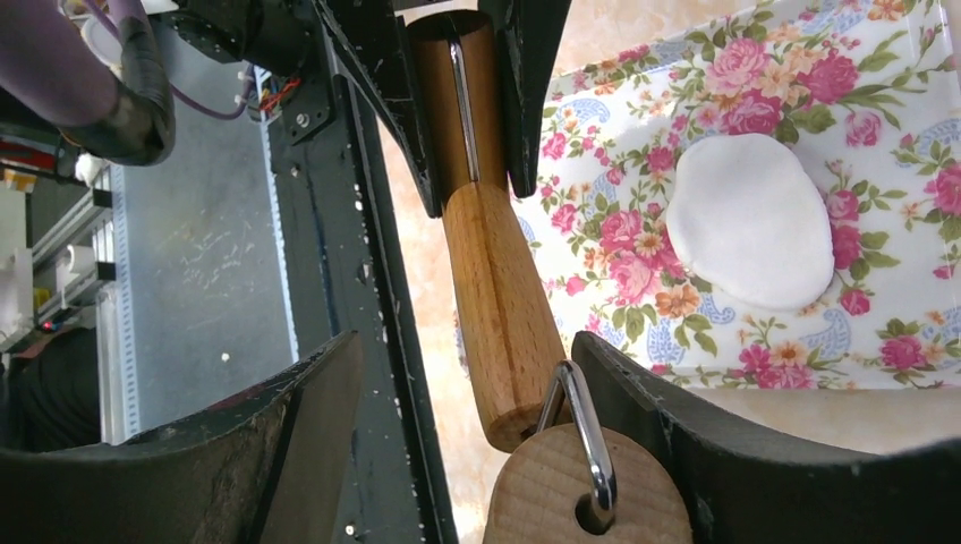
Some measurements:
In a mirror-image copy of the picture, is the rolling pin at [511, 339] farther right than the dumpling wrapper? yes
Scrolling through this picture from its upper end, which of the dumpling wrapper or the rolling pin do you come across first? the dumpling wrapper
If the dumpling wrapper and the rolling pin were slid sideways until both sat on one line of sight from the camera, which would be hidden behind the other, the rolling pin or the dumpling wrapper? the dumpling wrapper
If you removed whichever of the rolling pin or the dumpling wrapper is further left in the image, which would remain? the dumpling wrapper
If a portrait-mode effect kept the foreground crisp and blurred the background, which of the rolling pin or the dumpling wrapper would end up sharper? the rolling pin
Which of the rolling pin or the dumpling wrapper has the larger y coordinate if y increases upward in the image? the dumpling wrapper
